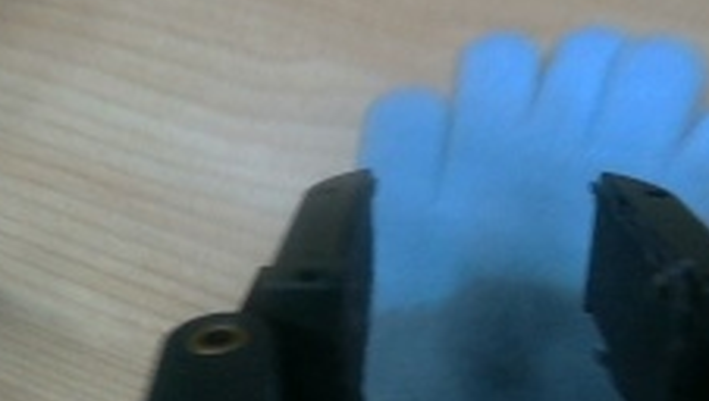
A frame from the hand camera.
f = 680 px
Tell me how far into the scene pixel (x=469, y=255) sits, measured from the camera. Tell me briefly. 123 millimetres, roughly.
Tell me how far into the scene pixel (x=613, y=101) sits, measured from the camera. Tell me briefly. 140 millimetres, roughly.
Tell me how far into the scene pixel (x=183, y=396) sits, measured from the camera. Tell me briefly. 63 millimetres, roughly.
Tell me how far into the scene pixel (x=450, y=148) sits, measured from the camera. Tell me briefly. 150 millimetres, roughly.
